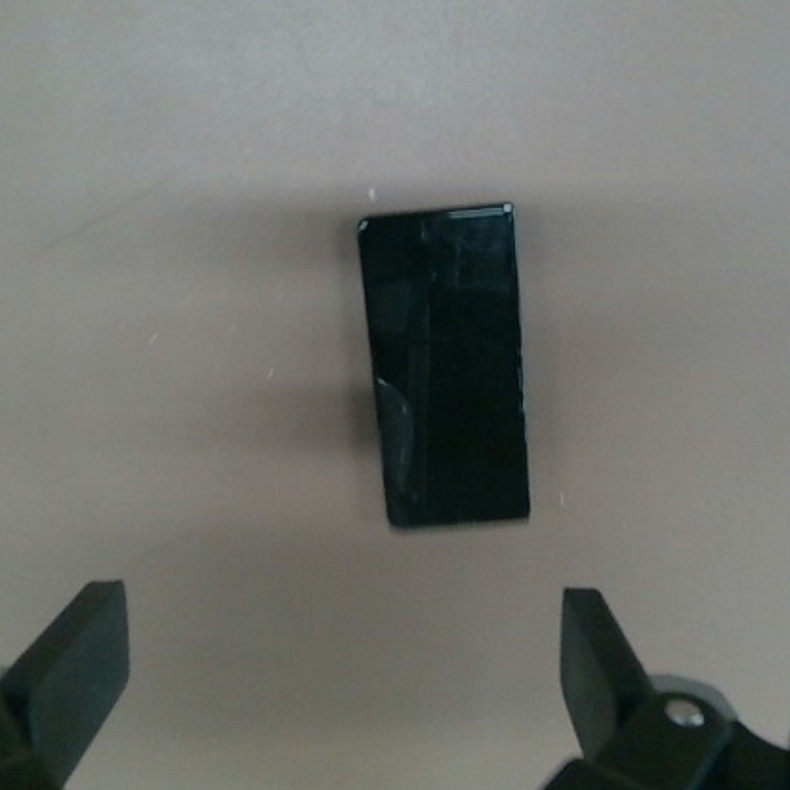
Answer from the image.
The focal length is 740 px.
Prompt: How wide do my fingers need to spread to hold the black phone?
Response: about 6.8 centimetres

